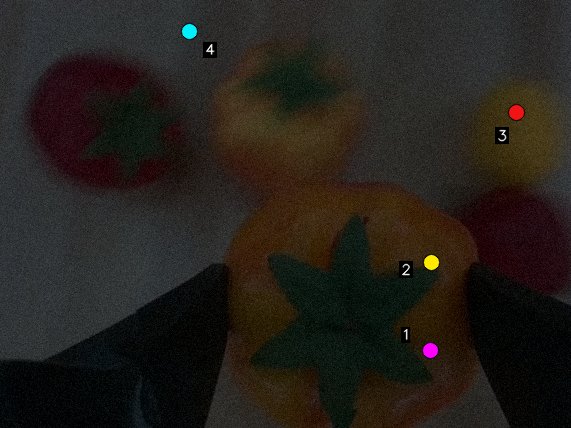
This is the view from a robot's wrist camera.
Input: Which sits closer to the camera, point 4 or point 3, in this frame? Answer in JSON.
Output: {"result": "point 3"}
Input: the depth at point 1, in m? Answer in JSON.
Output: {"result_m": 0.090}
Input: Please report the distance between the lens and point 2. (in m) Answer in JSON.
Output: {"result_m": 0.092}
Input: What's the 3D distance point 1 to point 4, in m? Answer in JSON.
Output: {"result_m": 0.231}
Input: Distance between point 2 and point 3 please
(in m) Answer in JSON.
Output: {"result_m": 0.161}
